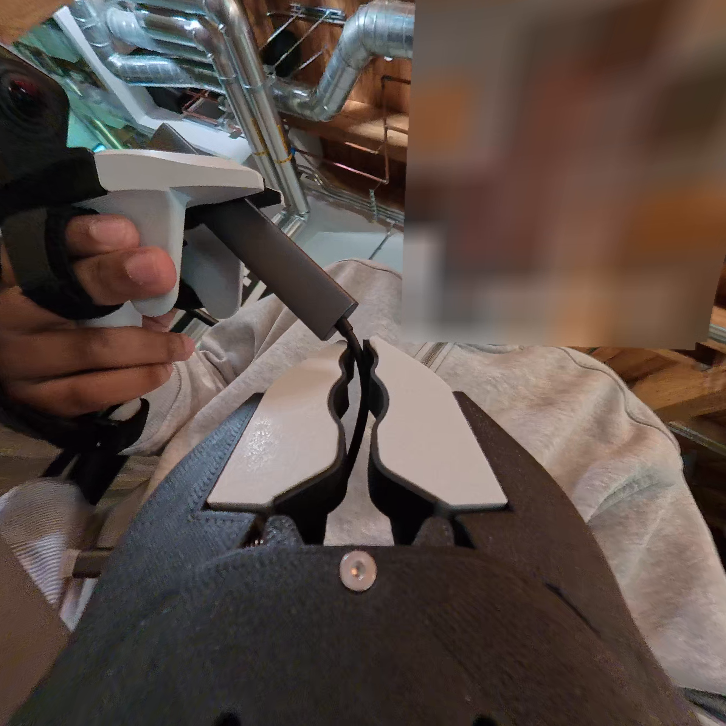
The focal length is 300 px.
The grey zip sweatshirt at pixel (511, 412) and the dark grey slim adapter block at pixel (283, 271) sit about 8 inches from each other.
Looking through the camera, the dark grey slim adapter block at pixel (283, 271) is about 5 inches away.
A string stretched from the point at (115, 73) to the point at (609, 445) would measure 179 inches.
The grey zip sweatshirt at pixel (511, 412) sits 10 inches from the camera.
